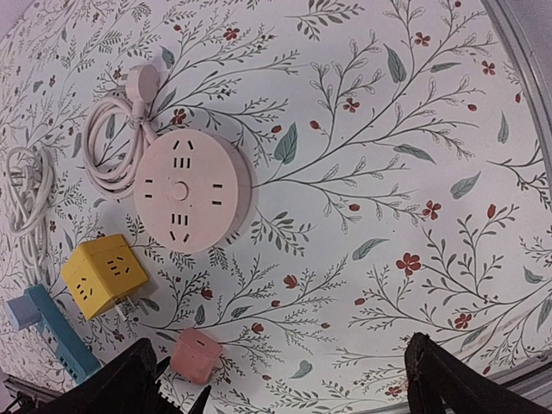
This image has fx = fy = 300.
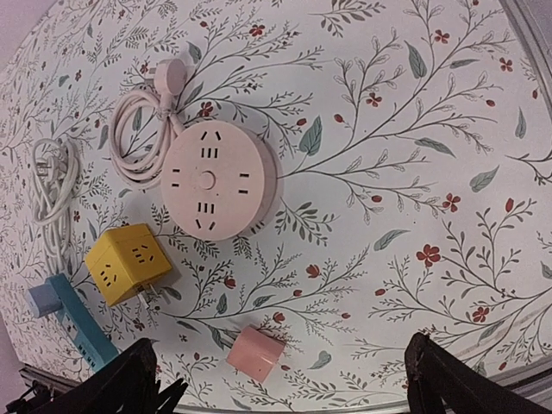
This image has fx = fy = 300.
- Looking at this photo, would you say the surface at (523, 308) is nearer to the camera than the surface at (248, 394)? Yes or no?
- Yes.
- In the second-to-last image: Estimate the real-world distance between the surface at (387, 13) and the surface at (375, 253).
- 20.1 cm.
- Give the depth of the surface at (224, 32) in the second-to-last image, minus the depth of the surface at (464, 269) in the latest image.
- 3.1 cm.
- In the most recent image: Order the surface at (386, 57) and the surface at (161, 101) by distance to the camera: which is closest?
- The surface at (386, 57).
